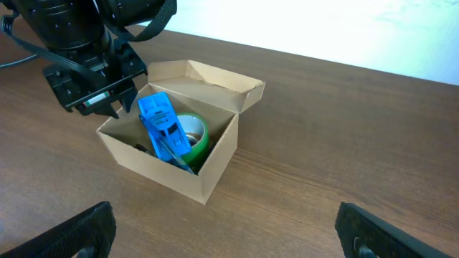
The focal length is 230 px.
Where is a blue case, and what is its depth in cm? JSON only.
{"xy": [155, 106], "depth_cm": 41.3}
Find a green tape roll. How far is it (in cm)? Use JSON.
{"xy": [193, 124], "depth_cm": 43.2}
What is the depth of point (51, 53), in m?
0.216
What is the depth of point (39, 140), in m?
0.489
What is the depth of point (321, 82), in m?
0.611
